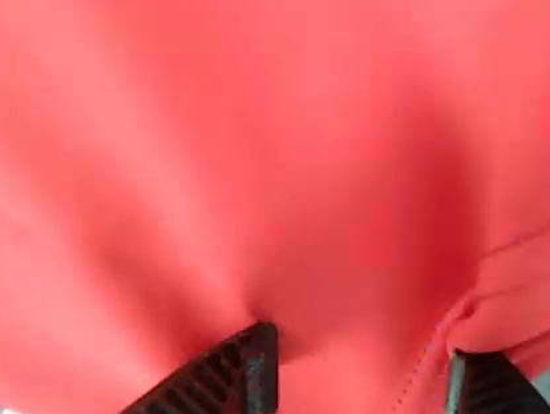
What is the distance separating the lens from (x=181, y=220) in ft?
0.360

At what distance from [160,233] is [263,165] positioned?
25mm

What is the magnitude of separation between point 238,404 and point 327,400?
23mm

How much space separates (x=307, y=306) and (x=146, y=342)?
3.3 centimetres

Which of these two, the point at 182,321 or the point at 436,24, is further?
the point at 182,321

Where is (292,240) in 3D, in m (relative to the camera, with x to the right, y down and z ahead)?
(0.003, 0.006, 0.108)

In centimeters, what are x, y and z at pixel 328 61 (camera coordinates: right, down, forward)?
(0.8, -2.3, 9.5)

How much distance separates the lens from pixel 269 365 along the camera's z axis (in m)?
0.113

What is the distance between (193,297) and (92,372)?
0.028m

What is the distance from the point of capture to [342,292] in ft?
0.362

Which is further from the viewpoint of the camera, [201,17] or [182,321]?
[182,321]

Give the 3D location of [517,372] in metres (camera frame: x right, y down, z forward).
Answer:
(0.043, 0.029, 0.103)

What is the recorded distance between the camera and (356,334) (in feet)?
0.372

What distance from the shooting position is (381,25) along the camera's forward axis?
3.59 inches

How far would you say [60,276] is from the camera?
117 mm

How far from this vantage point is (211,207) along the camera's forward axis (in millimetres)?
107

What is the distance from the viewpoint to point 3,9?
0.101m

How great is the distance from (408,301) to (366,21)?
50 millimetres

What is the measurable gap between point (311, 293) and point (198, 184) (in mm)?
29

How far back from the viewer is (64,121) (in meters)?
0.108
